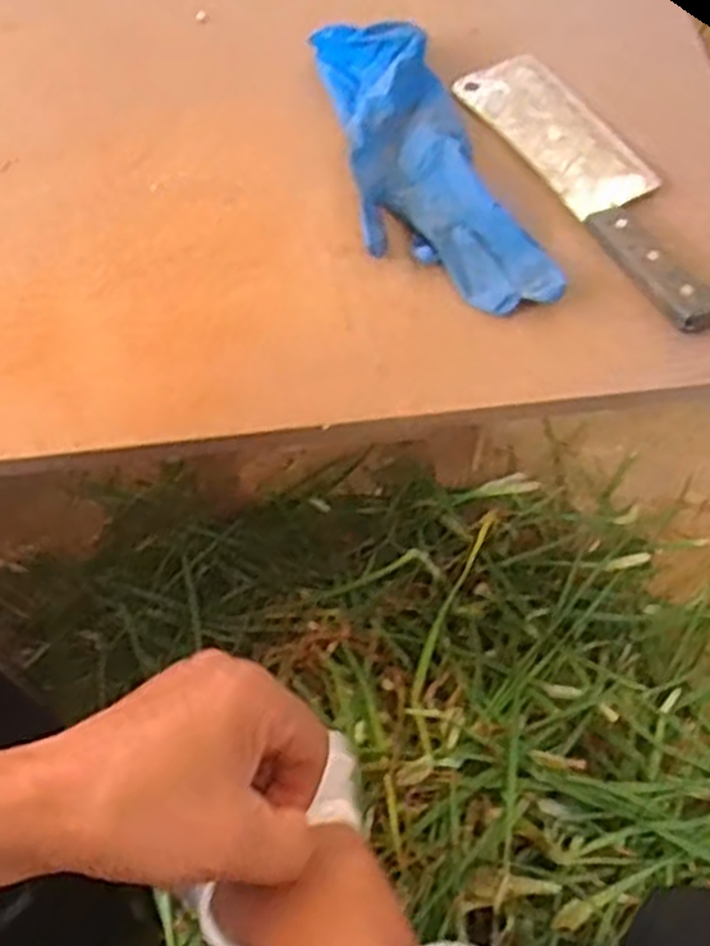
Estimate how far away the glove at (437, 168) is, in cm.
55.7
